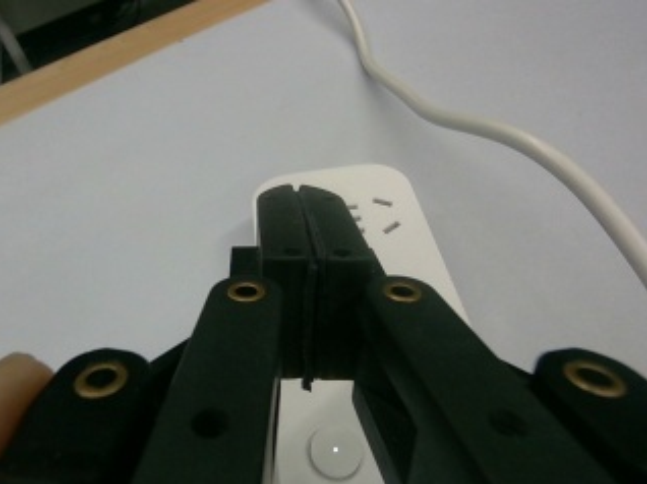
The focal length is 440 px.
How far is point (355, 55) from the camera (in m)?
0.32
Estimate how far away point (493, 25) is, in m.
0.32
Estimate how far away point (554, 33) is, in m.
0.30
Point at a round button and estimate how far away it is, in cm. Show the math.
Location: (334, 442)
Edge pixels: (310, 453), (363, 453)
Size in pixels = 363 - 310 = 53 px
Physical size ~ 1.5 cm
Distance from the camera = focal length * physical size / size in pixels = 440 * 1.5 / 53 = 12.5 cm
